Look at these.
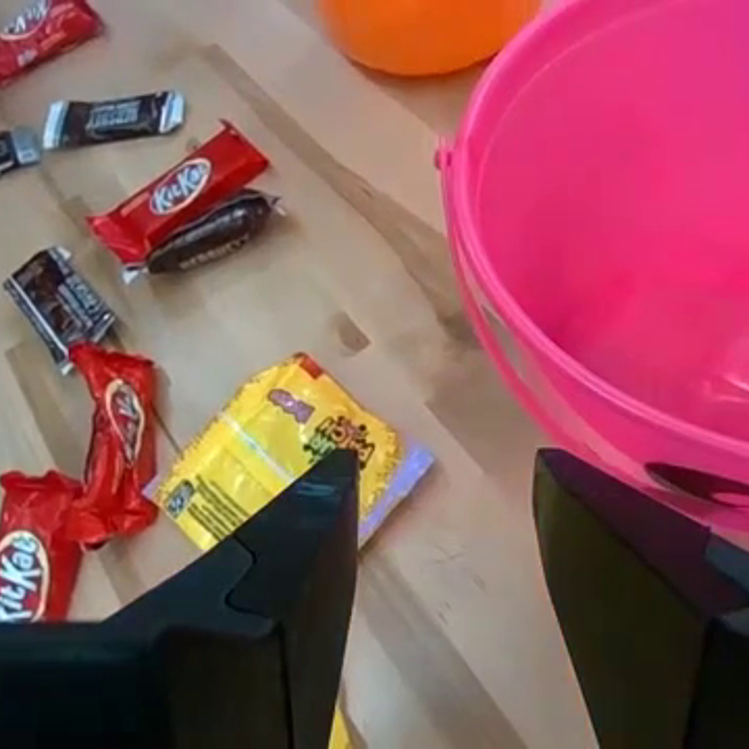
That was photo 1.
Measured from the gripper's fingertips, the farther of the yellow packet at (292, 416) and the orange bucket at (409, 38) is the orange bucket.
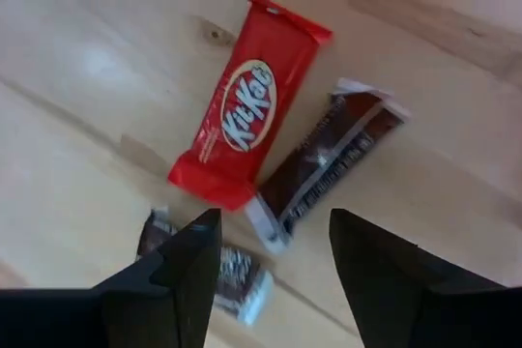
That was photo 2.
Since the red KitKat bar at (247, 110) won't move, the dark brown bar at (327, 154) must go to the left in the image to meet it.
